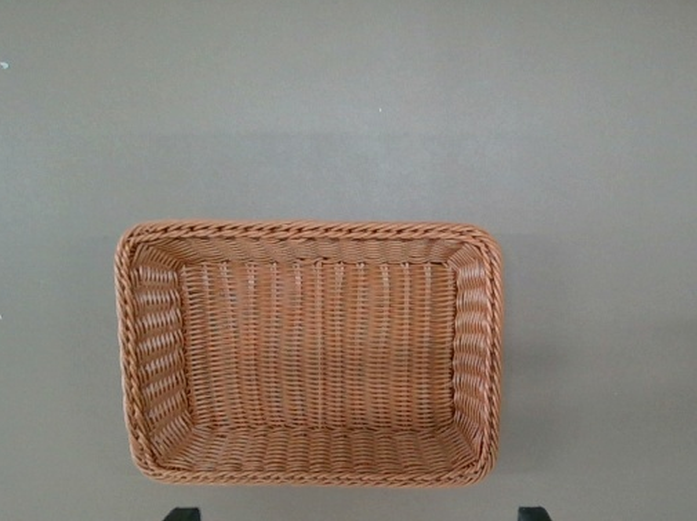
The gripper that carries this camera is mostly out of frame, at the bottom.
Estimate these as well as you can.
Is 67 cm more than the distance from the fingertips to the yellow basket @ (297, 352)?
yes

